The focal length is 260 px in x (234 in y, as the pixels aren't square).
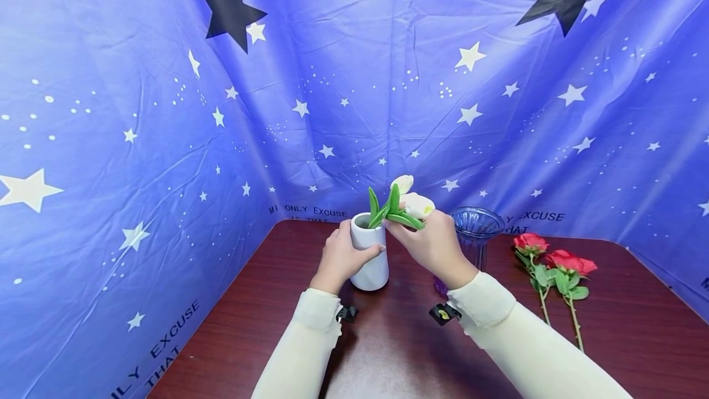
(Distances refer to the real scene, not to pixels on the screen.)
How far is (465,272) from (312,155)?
51.0 centimetres

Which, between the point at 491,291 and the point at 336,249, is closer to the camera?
the point at 491,291

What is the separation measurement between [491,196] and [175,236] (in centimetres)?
75.8

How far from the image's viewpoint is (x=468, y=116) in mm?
560

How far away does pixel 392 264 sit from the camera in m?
0.700

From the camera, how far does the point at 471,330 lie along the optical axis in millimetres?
345

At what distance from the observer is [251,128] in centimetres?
66.9

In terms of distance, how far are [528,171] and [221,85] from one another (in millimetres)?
768

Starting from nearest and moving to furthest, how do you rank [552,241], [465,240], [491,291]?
1. [491,291]
2. [465,240]
3. [552,241]

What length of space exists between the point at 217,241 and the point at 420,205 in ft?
1.486

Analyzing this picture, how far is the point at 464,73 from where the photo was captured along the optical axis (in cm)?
52.0

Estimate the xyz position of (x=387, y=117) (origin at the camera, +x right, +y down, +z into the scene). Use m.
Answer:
(0.095, -0.209, 0.597)

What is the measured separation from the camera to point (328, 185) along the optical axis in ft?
2.528

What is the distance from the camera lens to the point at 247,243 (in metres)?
0.707

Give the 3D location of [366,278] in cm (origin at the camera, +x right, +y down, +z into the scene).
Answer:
(4.4, 19.5, 57.9)

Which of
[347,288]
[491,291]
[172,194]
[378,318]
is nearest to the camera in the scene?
[491,291]

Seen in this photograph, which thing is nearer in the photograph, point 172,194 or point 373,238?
point 172,194

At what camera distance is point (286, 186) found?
31.46 inches

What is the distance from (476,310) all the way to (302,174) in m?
0.570

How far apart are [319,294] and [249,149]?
472 millimetres

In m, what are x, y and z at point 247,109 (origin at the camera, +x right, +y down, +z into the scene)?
(-0.240, -0.243, 0.637)

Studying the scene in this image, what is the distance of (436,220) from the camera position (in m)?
0.377

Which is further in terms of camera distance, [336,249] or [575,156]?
[575,156]
